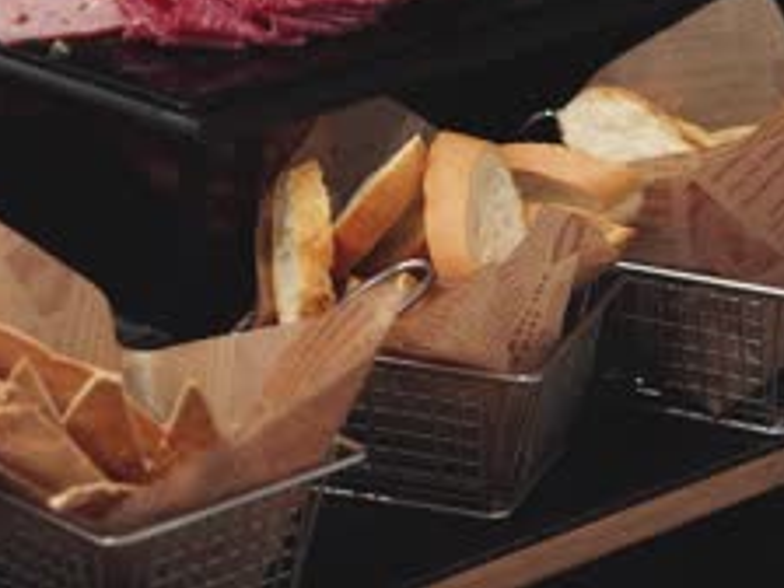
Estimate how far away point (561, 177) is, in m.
2.98
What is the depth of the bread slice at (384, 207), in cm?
289.1
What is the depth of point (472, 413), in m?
2.78
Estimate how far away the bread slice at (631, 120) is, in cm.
313.1
